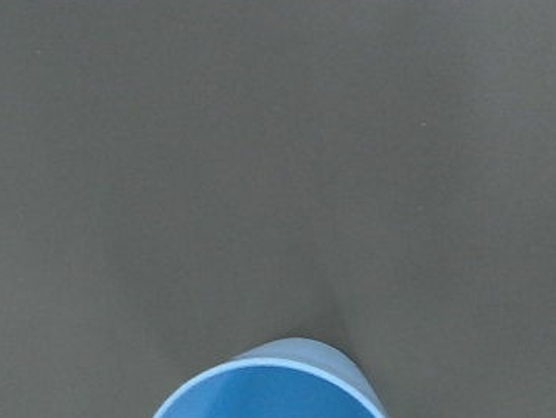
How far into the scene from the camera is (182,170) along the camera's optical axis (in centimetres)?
27.9

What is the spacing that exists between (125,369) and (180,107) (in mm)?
104

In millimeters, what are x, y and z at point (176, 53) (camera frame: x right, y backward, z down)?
(-40, -279, -61)

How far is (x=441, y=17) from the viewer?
0.267 metres

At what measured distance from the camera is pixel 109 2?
11.10 inches

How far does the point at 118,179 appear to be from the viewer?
0.282m

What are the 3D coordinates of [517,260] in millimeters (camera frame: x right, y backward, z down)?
(87, -264, 19)

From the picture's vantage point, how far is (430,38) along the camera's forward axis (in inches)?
10.52

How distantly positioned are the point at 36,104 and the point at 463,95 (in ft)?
0.549

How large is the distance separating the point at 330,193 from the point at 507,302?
75 millimetres

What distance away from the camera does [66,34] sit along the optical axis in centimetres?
28.4

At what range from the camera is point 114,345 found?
0.283 meters

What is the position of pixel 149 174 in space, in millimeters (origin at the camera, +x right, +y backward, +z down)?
(-50, -281, -13)

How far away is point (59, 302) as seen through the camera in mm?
285

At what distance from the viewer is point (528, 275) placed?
0.866 feet

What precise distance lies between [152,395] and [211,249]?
0.061 meters

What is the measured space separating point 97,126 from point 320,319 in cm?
11.5

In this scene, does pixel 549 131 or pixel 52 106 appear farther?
pixel 52 106

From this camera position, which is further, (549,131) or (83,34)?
(83,34)

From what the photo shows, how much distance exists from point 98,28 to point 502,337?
19.5 centimetres
